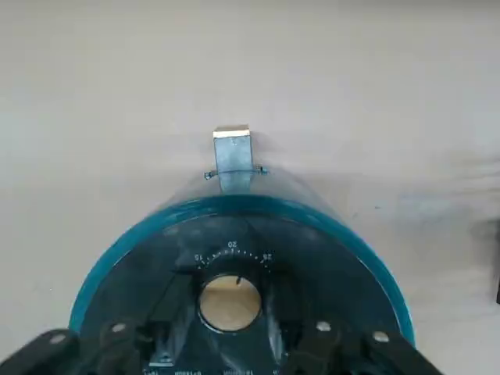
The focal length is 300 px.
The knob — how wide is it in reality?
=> approximately 3.1 centimeters
